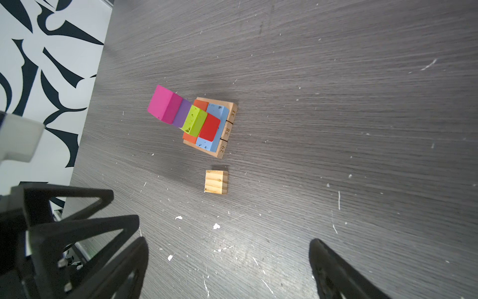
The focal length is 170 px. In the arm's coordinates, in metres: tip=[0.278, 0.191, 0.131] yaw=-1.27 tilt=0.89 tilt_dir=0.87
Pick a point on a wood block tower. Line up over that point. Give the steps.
Wood block tower: pixel (199, 121)
Going straight down, the gripper lands at: (285, 219)
Error right in the picture ~ -0.070 m
Error up in the picture ~ 0.103 m
Picture right, in the arm's axes = (cos(yaw), sin(yaw)) = (cos(-1.27), sin(-1.27)) = (0.296, -0.955)
Picture up, in the arm's axes = (-sin(yaw), cos(yaw)) = (0.955, 0.296)
Move = error right * picture right + error up * picture up = -0.070 * (0.296, -0.955) + 0.103 * (0.955, 0.296) = (0.078, 0.097) m
Target = tip + move = (0.278, 0.191) + (0.078, 0.097) = (0.356, 0.288) m
Distance to move = sqrt(0.078**2 + 0.097**2) = 0.124 m
Lined up before the move (within 0.02 m)? 0.124 >= 0.02, so no
